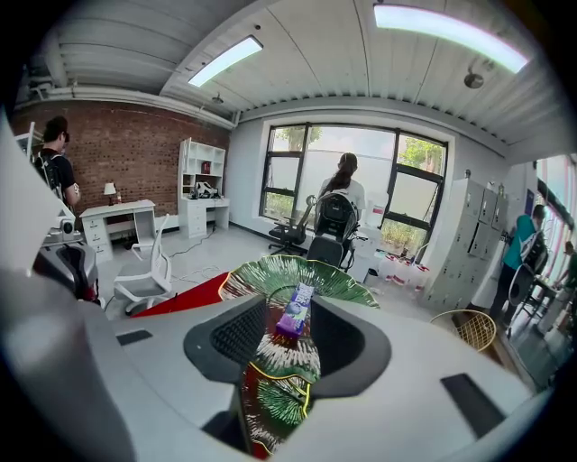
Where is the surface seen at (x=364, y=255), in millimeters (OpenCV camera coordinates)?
(1102, 375, 1791)

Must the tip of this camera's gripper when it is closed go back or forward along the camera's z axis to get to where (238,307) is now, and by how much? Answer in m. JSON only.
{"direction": "back", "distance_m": 0.025}

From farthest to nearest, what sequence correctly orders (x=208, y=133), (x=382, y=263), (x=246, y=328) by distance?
(x=208, y=133)
(x=382, y=263)
(x=246, y=328)

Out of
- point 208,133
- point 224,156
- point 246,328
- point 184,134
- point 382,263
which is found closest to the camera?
point 246,328

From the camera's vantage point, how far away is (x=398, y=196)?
1.96 metres

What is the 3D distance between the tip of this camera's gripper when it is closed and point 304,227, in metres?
2.20

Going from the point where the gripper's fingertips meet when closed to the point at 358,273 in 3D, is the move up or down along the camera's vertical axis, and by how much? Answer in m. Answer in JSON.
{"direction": "down", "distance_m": 0.610}

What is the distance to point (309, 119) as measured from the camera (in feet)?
7.46

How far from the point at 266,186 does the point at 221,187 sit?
1153 mm

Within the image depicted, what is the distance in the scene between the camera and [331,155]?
94.64 inches

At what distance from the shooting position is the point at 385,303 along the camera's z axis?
4.850ft

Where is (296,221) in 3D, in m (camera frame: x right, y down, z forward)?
(0.173, -0.170, 2.827)

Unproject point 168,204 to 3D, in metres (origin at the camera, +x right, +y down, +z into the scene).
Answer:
(-2.585, -0.547, 2.369)

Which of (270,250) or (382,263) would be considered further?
(270,250)

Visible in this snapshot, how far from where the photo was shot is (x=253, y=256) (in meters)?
2.29

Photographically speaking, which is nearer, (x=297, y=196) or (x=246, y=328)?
(x=246, y=328)

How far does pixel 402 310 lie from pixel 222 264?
2611 millimetres

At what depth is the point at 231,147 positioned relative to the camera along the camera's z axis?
10.346 ft

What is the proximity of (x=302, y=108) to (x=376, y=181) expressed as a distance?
1.92 m

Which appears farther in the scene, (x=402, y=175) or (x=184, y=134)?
(x=184, y=134)

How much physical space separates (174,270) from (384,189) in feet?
11.49

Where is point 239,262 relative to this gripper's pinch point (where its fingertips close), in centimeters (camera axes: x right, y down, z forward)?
(-75.4, 45.7, 194.3)

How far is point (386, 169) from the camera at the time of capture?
1964 millimetres

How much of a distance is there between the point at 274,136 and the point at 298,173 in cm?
118.0

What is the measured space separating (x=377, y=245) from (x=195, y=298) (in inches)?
80.47

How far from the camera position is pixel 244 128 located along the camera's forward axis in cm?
285.4

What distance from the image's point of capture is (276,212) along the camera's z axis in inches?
128.90
